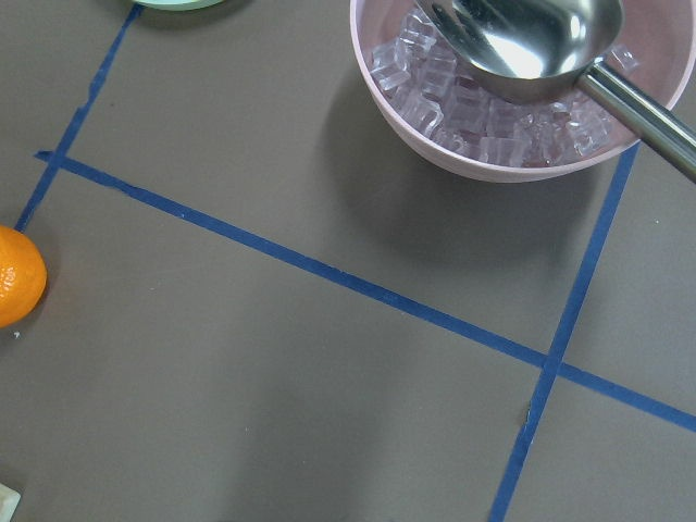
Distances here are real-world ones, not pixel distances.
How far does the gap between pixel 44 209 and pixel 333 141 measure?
0.228 metres

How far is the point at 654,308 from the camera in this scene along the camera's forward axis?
1.146 feet

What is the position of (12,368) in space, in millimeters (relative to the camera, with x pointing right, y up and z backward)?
(-247, -80, -367)

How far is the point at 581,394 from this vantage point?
0.342m

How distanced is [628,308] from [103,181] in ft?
1.300

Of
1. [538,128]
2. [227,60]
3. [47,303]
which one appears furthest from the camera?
[227,60]

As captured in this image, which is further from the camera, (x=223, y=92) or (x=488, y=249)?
(x=223, y=92)

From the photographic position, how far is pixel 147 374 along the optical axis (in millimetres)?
361

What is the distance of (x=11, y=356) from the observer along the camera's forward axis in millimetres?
368

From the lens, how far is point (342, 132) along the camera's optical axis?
0.383 metres

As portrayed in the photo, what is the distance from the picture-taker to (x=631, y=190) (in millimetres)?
364

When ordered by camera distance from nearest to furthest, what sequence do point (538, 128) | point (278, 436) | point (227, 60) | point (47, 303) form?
point (538, 128), point (278, 436), point (47, 303), point (227, 60)

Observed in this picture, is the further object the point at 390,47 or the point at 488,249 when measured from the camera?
the point at 488,249

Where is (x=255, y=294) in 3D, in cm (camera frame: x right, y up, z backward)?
(-6.9, -2.5, -36.6)

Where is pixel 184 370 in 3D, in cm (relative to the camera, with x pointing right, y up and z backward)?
(-11.8, -7.9, -36.0)

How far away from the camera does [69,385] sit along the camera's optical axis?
36.2cm

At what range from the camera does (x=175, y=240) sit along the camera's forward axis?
0.376 meters

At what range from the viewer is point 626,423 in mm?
338

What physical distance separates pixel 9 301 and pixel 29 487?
133 mm

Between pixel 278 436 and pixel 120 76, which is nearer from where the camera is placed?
pixel 278 436

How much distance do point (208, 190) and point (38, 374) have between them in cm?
18.1

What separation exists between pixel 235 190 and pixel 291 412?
6.61 inches

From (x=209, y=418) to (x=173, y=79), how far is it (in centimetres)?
26.1
